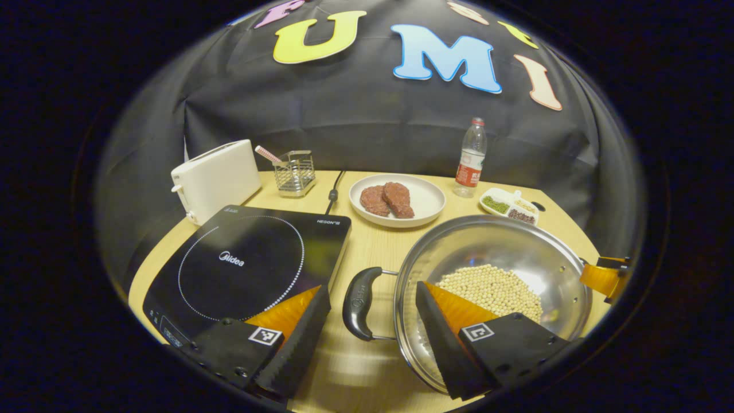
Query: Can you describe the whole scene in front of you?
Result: I'm looking at a light wooden table set up for cooking, with a black induction cooktop on the left and a steel pot holding pale round beans or pellets on the right. Behind them are a white toaster, a wire basket, a white plate with two brown patties, a bottle with a red label and a small divided dish. A black cloth backdrop with large colorful letters hangs behind the table.
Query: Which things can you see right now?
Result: I can see an induction cooktop, a steel pot, a white toaster, a wire basket, a plate of brown patties, a plastic bottle, a divided dish and some colorful letters.
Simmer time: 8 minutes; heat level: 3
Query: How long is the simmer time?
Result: 8 minutes
Query: Find the distance between the surface at column 503, row 305 and the black induction cooktop at column 246, row 264.
Result: 34.0 cm
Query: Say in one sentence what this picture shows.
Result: It shows my gripper jaws over a table with an induction cooktop, a steel pot of pale round pieces and some food items in front of a black backdrop.
